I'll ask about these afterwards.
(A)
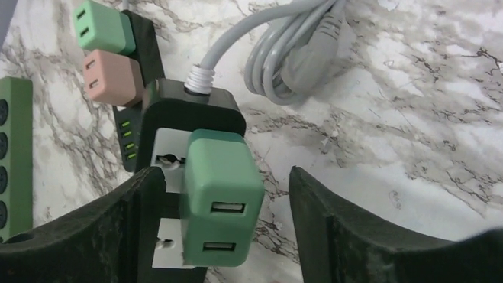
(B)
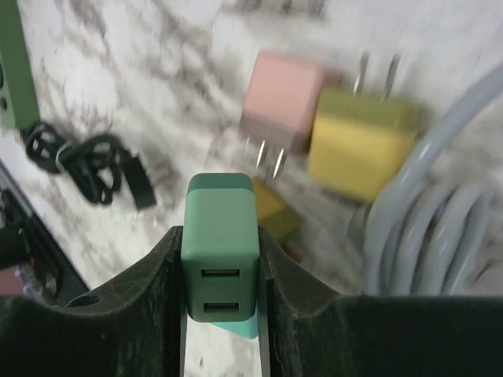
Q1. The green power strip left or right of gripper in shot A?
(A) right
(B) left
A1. B

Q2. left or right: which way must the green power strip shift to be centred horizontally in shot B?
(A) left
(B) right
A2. B

